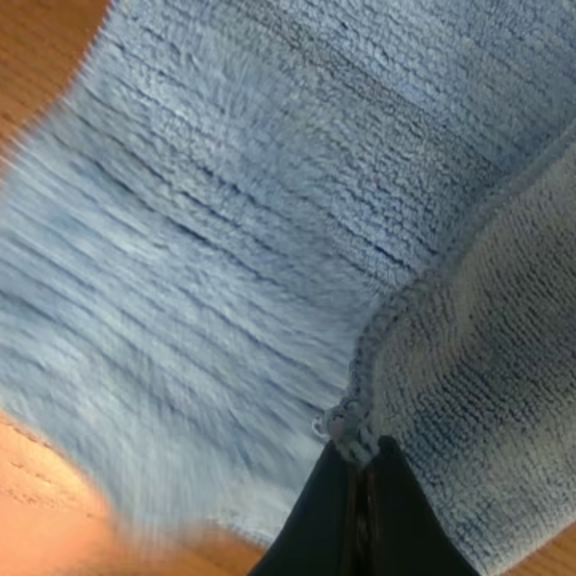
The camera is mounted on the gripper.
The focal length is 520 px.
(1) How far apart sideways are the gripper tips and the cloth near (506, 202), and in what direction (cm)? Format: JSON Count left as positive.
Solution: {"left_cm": -4.2}
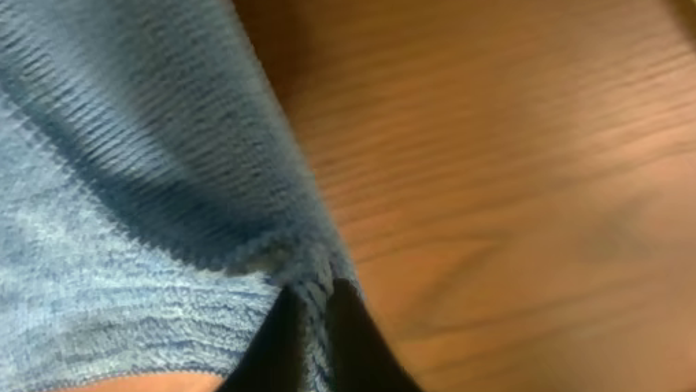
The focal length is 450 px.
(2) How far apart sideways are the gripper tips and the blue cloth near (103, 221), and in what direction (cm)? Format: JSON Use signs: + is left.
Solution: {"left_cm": 6.0}
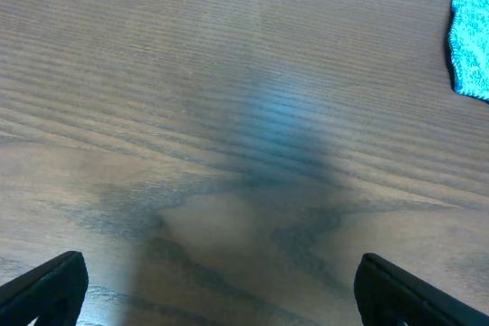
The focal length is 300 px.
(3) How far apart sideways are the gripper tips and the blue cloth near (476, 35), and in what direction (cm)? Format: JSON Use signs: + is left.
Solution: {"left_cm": -20.2}
